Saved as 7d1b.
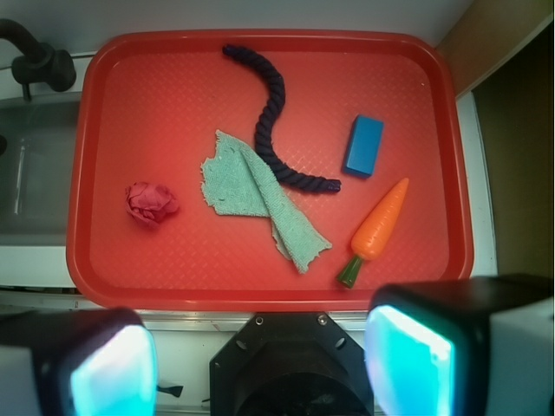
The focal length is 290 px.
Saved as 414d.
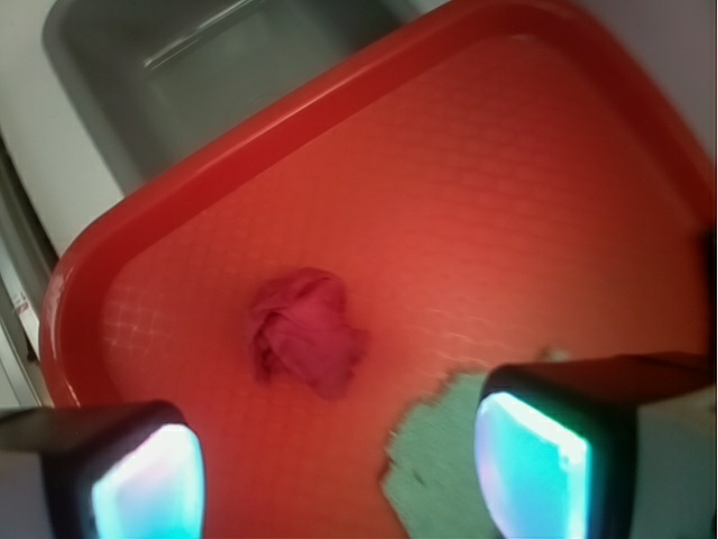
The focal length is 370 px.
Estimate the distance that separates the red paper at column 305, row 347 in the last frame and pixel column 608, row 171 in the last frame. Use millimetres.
roughly 152 mm
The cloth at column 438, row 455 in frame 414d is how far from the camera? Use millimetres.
roughly 143 mm
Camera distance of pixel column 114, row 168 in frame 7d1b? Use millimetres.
roughly 294 mm
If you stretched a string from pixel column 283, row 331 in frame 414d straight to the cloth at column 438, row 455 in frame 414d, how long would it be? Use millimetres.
roughly 81 mm
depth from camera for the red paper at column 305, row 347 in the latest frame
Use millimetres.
roughly 119 mm
